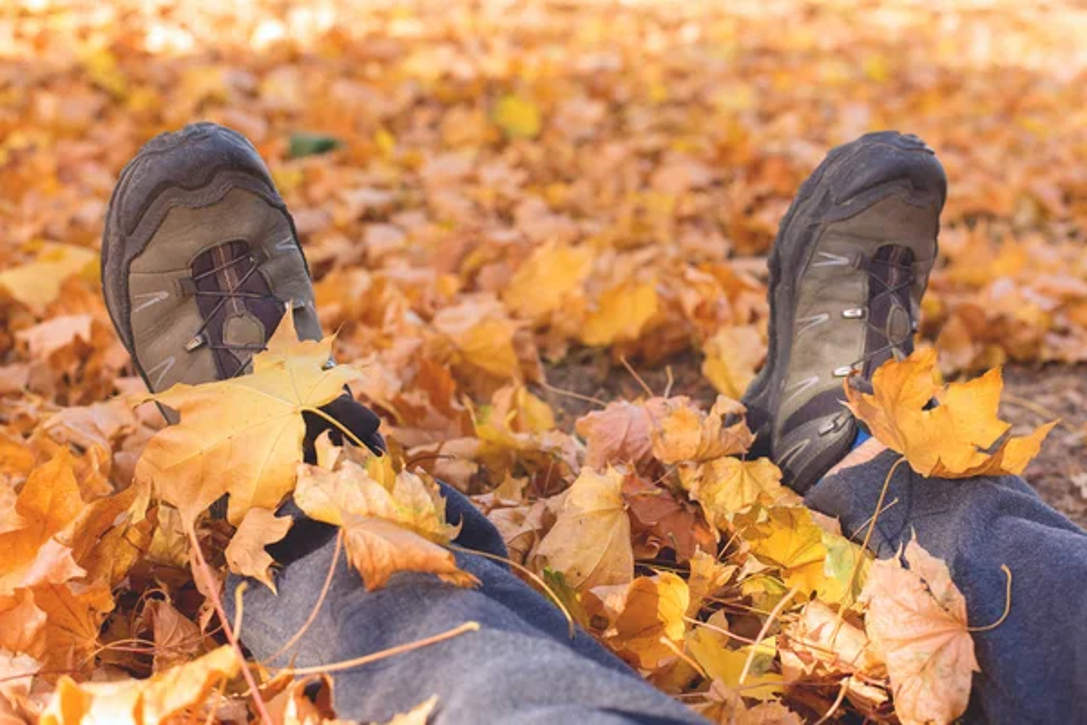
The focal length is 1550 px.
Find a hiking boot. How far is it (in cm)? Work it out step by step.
Position in the image: (845, 294)
Endpoints: (783, 479), (899, 135)
Size in pixels = √((899 − 783)² + (479 − 135)²) = 363 px
Physical size ≈ 24.6 cm
Distance = focal length × physical size / size in pixels = 1550 × 24.6 / 363 = 105.0 cm
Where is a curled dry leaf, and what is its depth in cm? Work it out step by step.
Position in the image: (241, 430)
Endpoints: (163, 499), (330, 350)
Size in pixels = √((330 − 163)² + (499 − 350)²) = 224 px
Physical size ≈ 11.9 cm
Distance = focal length × physical size / size in pixels = 1550 × 11.9 / 224 = 82.3 cm
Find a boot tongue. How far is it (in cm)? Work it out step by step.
Position in the image: (234, 305)
Endpoints: (225, 243), (243, 370)
Size in pixels = √((243 − 225)² + (370 − 243)²) = 128 px
Physical size ≈ 8.0 cm
Distance = focal length × physical size / size in pixels = 1550 × 8.0 / 128 = 96.9 cm
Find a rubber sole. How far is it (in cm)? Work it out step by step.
Position in the image: (796, 261)
Endpoints: (749, 454), (868, 135)
Size in pixels = √((868 − 749)² + (454 − 135)²) = 340 px
Physical size ≈ 23.6 cm
Distance = focal length × physical size / size in pixels = 1550 × 23.6 / 340 = 107.6 cm
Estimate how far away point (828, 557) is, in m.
0.861
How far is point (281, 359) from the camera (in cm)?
83.6
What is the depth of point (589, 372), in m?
1.261
